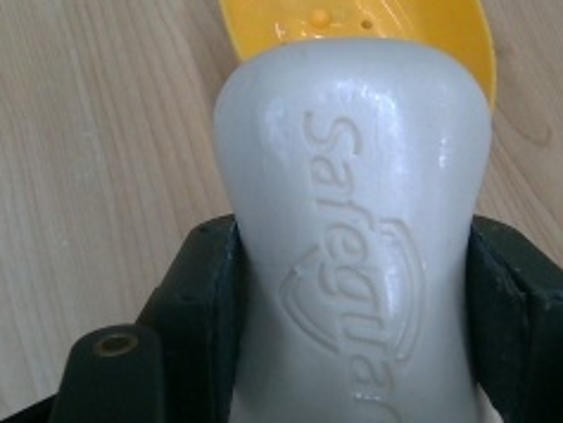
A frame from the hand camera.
Say which is more distant from the camera: the point at column 203, row 333 or the point at column 27, row 393.
The point at column 27, row 393.
How much further away from here is the point at column 60, row 36 than the point at column 257, row 319 in mm?
141 mm.
Give the 3D distance separating the point at column 27, row 393 and the point at column 60, row 36. (Unit: mm)
141 mm.
Is the point at column 286, row 3 nearer than 400 mm to the camera or not?
Yes.
Please report the distance between the lens and the point at column 15, row 405. (Unit: mm)
179 mm.
